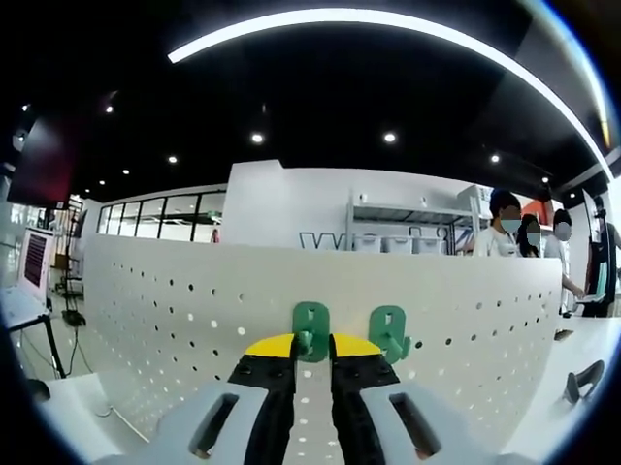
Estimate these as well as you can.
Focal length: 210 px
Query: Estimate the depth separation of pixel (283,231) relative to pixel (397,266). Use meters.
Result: 2.50 m
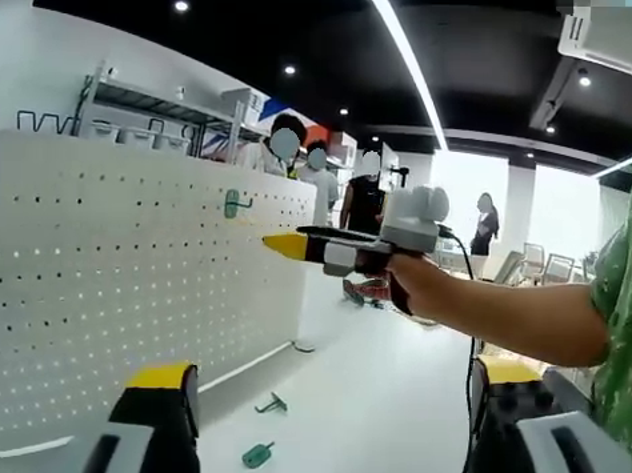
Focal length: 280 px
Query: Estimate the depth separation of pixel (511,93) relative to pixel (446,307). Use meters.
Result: 2.48 m
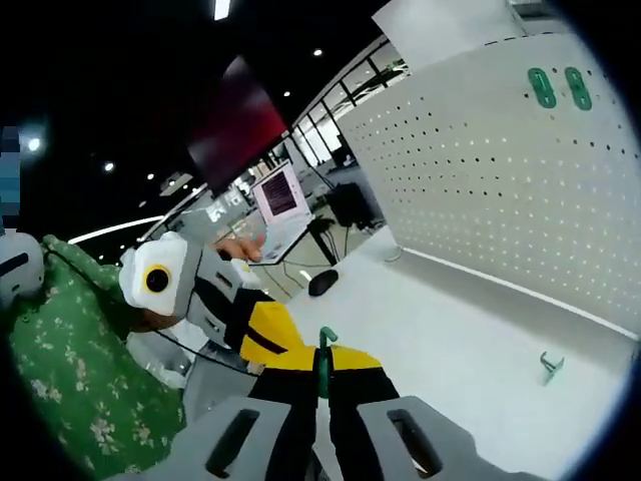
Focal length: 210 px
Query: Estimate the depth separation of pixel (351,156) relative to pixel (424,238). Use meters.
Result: 2.20 m
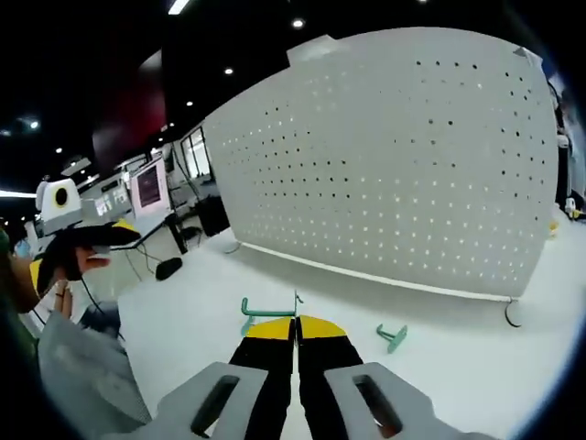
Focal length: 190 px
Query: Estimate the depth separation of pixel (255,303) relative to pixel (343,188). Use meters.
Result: 0.04 m
